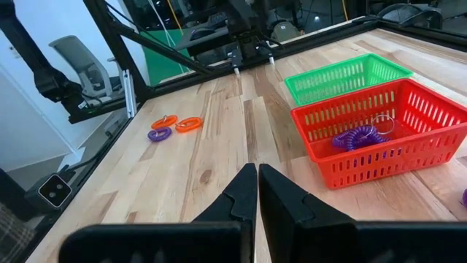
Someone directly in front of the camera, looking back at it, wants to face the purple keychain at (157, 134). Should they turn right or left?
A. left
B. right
B.
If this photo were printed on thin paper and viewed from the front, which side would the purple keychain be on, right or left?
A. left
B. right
A.
